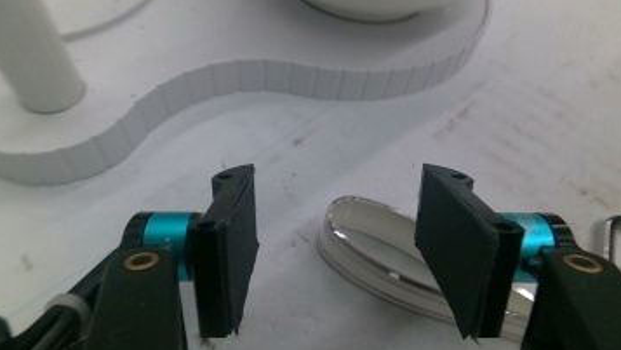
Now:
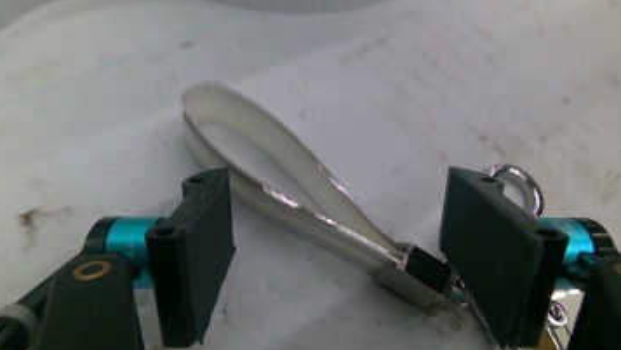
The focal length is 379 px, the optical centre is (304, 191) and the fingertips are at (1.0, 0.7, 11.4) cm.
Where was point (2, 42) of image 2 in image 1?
[135, 163]
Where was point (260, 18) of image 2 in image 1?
[352, 107]
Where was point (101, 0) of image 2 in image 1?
[211, 111]
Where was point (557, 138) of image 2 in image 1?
out of view
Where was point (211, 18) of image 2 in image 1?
[310, 113]
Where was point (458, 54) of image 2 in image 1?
[532, 116]
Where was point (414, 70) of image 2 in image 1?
[501, 136]
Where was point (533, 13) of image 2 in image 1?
[580, 68]
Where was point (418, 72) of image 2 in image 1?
[504, 137]
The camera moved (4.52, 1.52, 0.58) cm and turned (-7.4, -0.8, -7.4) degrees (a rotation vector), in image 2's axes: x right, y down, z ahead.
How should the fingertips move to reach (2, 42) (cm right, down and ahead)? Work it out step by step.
Same point in image 1: (135, 163)
Lens distortion: small
Without the rotation = (135, 163) rotated by (7.4, 0.8, 7.4) degrees = (146, 92)
Parallax in x = 146 − 2 = 144 px
Pixels from centre = 146 − 304 = -158 px
Depth = (focal length × move right − pixels from centre × move ahead) ÷ parallax = (379 × 4.52 − (-158) × 0.58) ÷ 144 = (1713.08 − (-91.64)) ÷ 144 = 1804.72 ÷ 144 = 12.5 cm
Right of the camera ≈ -10.1 cm
Down from the camera ≈ -5.0 cm
From the fingertips = (right, down, depth) − fingertips = (-10.1, -5.0, 12.5) − (1.0, 0.7, 11.4) = (-11.1, -5.7, 1.1) cm
Between the fingers? no
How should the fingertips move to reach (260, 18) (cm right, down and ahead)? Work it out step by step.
Same point in image 1: (352, 107)
Lens distortion: small
Without the rotation = (352, 107) rotated by (7.4, 0.8, 7.4) degrees = (373, 61)
Parallax in x = 373 − 260 = 113 px
Pixels from centre = 373 − 304 = 69 px
Depth = (focal length × move right − pixels from centre × move ahead) ÷ parallax = (379 × 4.52 − 69 × 0.58) ÷ 113 = (1713.08 − 40.02) ÷ 113 = 1673.06 ÷ 113 = 14.8 cm
Right of the camera = (x − centre x) × depth ÷ focal length = (260 − 304) × 14.8 ÷ 379 = -1.7 cm
Down from the camera = (y − centre y) × depth ÷ focal length = (18 − 191) × 14.8 ÷ 379 = -6.8 cm
From the fingertips = (right, down, depth) − fingertips = (-1.7, -6.8, 14.8) − (1.0, 0.7, 11.4) = (-2.7, -7.5, 3.4) cm
Between the fingers? no
